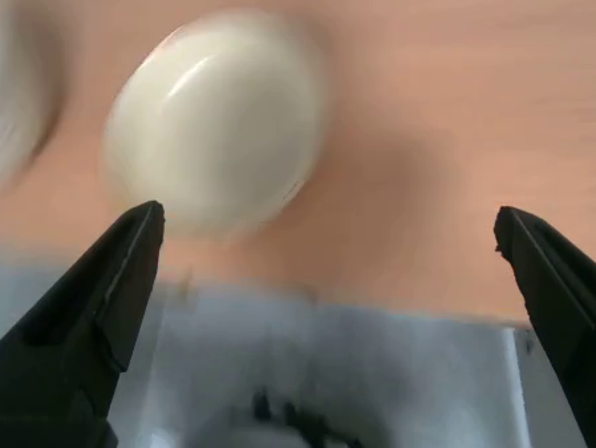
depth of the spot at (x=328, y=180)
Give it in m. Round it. 0.27 m
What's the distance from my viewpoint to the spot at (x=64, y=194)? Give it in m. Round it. 0.33 m
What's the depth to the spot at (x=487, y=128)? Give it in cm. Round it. 25 cm
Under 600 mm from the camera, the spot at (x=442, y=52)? Yes
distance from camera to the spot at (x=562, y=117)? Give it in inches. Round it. 9 in
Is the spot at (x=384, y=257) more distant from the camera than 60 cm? No
